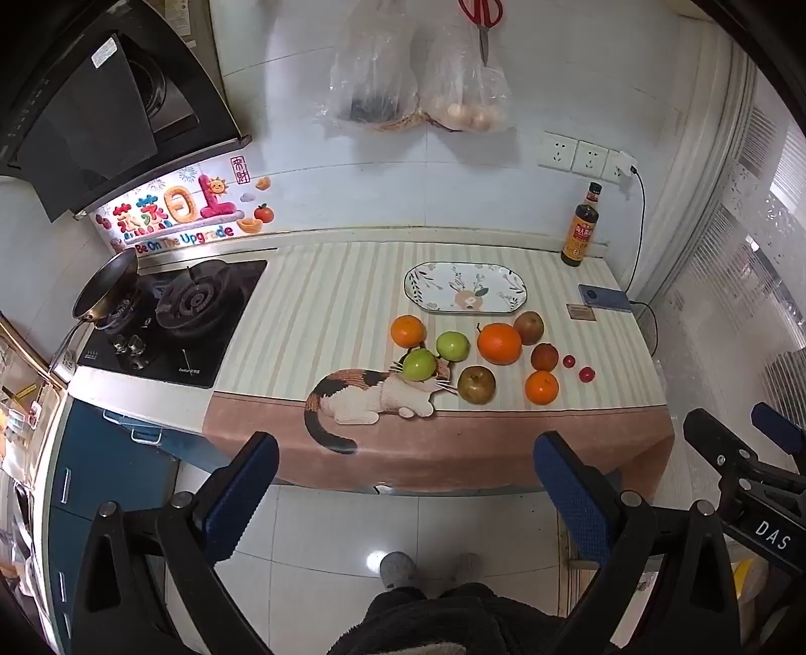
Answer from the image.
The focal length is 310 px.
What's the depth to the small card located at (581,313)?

Depth: 0.641 metres.

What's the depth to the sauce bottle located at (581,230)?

Depth: 0.646 metres.

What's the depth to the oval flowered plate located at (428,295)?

Depth: 0.666 metres.

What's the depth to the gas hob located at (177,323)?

Depth: 0.611 metres.

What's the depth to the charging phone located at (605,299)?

Depth: 0.659 metres.

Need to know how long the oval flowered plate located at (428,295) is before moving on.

0.279 metres end to end.

